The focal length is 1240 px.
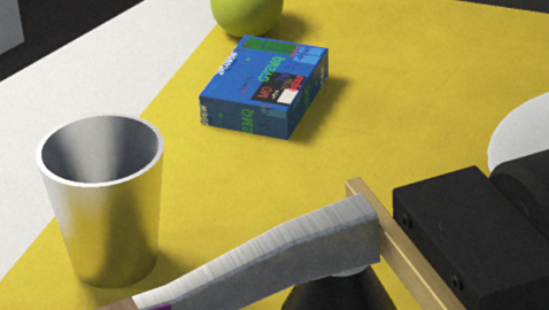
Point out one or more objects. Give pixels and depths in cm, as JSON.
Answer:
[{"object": "box", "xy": [264, 87], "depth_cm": 93.7}, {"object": "cup", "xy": [110, 211], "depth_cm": 74.9}]

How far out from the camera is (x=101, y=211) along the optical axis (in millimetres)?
748

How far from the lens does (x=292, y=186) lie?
881 mm

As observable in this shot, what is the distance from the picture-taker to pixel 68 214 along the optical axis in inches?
29.80

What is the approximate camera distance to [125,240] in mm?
770

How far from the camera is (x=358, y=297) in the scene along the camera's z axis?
573 mm

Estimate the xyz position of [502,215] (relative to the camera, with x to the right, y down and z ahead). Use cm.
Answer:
(7.1, 1.9, 39.3)

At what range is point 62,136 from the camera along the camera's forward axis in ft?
2.588

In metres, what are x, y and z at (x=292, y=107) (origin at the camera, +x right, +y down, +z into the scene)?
(0.013, -0.035, 0.922)

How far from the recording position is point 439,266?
15.21 inches

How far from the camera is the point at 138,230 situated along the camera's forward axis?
2.528ft
